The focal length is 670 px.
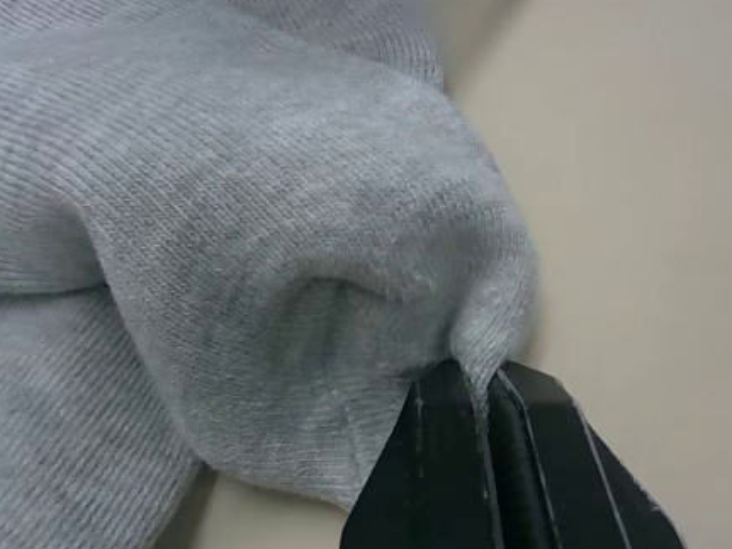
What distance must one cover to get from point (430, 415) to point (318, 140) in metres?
0.037

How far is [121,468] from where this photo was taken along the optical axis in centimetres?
8.7

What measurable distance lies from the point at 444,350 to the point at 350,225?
0.021 m

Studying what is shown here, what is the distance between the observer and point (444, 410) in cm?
7.4

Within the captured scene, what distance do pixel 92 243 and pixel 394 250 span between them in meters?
0.039

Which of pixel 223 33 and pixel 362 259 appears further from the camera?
pixel 223 33

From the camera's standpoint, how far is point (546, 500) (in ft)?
0.203

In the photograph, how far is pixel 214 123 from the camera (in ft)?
0.282

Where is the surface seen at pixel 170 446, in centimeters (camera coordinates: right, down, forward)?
(-2.7, 2.3, 9.1)

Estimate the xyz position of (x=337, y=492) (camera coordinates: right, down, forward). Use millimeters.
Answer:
(-4, 29, 88)

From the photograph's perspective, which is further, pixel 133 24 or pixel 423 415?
pixel 133 24

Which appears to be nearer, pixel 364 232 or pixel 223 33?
pixel 364 232

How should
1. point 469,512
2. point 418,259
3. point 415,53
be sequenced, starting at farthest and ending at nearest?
point 415,53, point 418,259, point 469,512

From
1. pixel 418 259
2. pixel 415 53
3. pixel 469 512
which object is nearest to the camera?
pixel 469 512

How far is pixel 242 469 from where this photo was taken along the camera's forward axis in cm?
9.0

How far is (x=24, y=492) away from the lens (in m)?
0.082

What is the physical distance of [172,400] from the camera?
0.087 metres

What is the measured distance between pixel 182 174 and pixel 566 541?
0.193 feet

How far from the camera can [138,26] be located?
118 mm

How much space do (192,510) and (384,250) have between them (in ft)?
0.161

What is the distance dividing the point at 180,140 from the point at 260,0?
51 mm

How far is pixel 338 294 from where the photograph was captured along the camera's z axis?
0.087m

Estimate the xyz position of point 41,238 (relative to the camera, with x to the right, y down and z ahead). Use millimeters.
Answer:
(-42, -5, 89)
